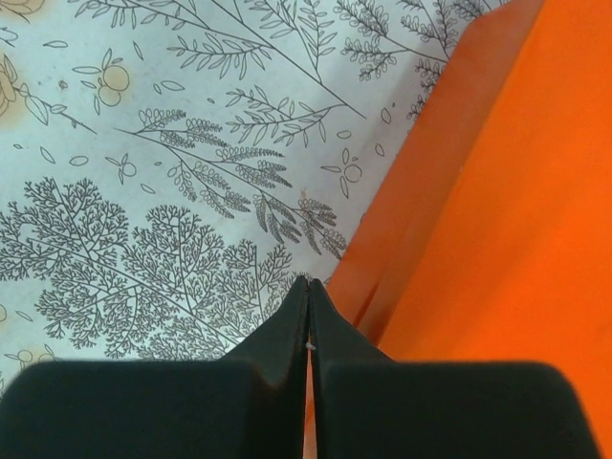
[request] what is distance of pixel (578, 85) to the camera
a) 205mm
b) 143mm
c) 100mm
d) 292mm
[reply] b) 143mm
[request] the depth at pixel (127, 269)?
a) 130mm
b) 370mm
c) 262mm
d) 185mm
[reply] d) 185mm
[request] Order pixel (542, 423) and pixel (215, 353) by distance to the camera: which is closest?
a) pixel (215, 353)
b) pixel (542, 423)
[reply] b) pixel (542, 423)
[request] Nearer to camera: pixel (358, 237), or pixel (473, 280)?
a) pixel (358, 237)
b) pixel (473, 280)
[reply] b) pixel (473, 280)
